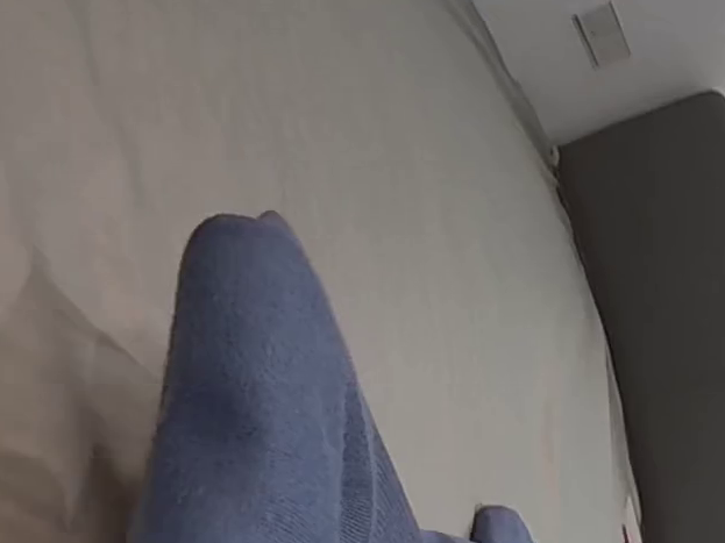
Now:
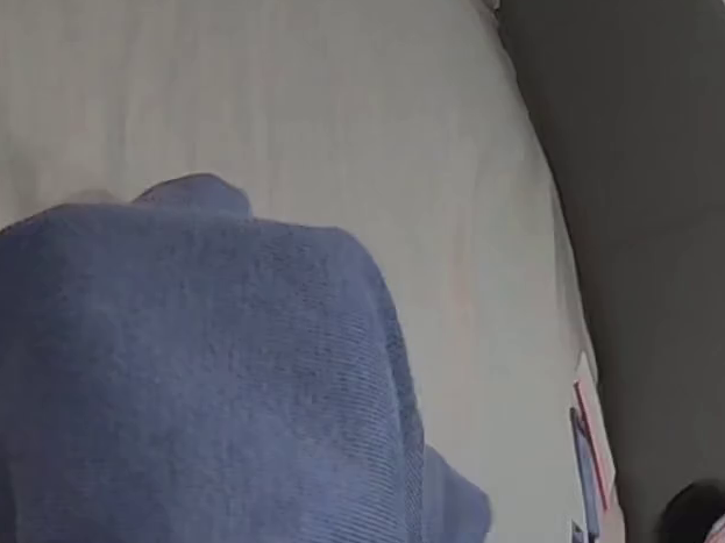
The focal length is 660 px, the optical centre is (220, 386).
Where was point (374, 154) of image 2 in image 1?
[495, 358]
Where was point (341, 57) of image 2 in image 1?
[473, 276]
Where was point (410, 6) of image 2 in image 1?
[504, 203]
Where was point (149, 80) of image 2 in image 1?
[390, 335]
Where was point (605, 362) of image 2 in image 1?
[648, 506]
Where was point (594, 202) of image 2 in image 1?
[641, 356]
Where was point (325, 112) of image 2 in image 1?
[469, 331]
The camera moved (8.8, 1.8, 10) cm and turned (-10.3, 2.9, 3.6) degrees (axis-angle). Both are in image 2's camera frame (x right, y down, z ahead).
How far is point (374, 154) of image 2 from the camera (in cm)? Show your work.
Same point in image 1: (495, 358)
Lens distortion: too large to triangulate
Depth by eye ≈ 36.0 cm
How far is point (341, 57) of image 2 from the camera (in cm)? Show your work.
Same point in image 1: (473, 276)
Lens distortion: too large to triangulate
Depth by eye ≈ 36.0 cm
